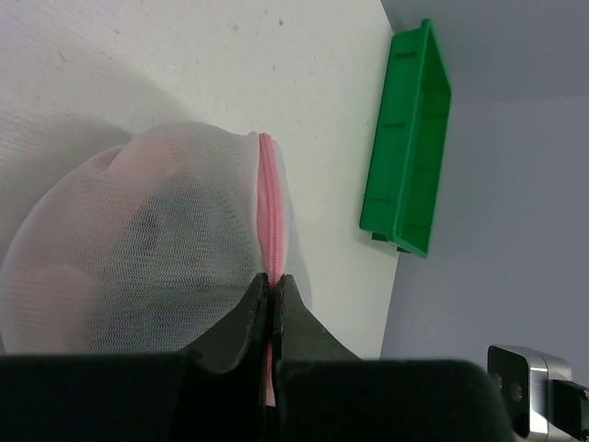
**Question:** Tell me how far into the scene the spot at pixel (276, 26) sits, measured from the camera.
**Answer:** ~35.2 cm.

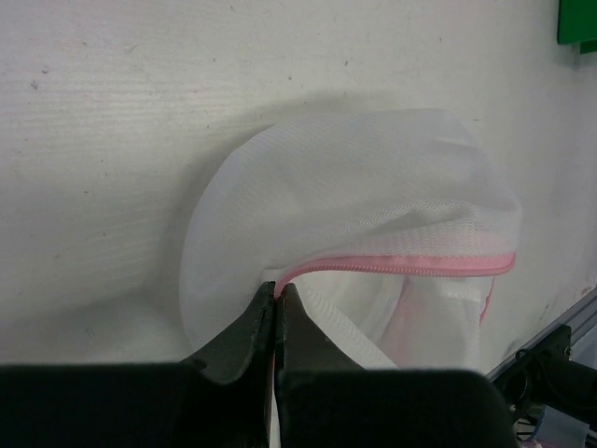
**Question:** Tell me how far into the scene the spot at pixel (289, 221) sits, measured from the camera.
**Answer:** ~20.3 cm.

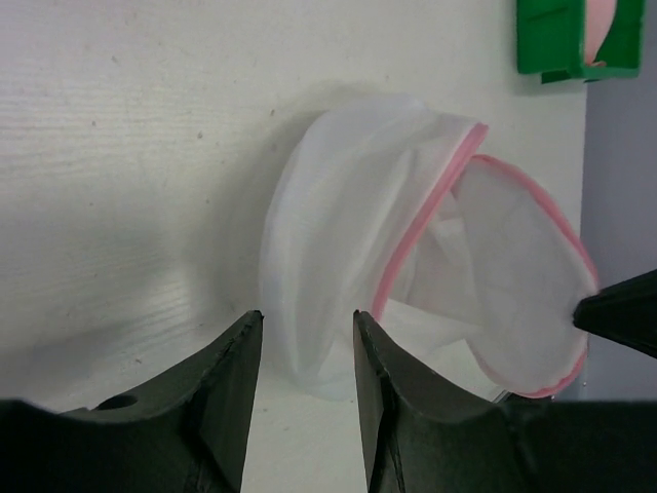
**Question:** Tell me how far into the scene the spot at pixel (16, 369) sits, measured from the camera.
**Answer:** ~14.8 cm.

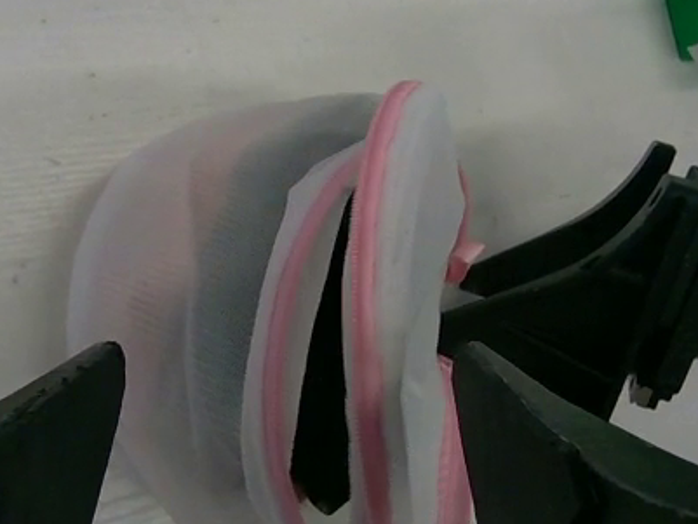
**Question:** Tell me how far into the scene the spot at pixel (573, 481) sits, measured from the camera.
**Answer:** ~8.3 cm.

